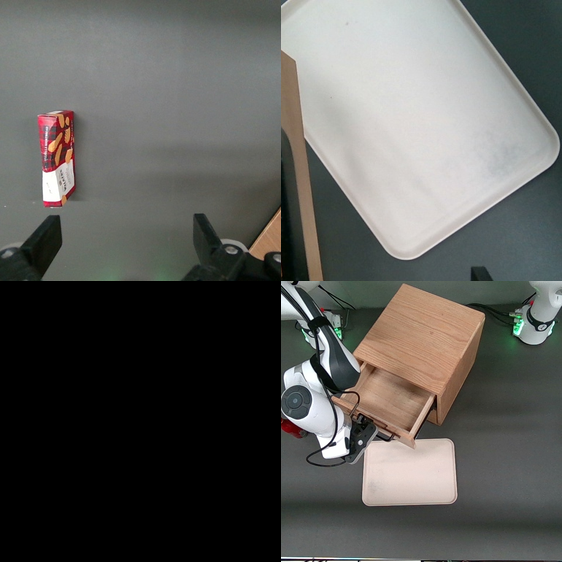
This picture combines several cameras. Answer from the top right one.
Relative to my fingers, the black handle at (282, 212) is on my left.
